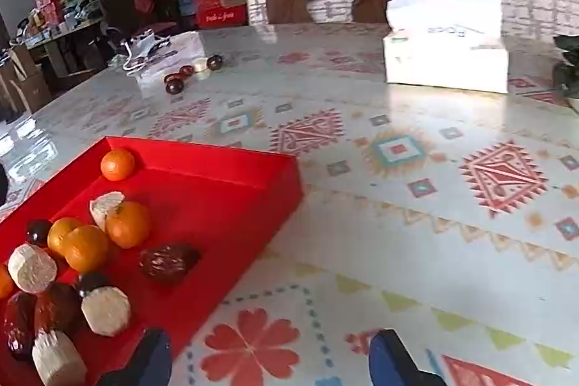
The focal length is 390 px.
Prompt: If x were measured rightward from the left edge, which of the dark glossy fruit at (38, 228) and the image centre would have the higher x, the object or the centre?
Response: the centre

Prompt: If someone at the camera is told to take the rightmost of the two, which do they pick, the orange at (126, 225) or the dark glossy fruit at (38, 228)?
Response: the orange

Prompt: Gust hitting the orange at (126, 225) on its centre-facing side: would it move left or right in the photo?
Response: left

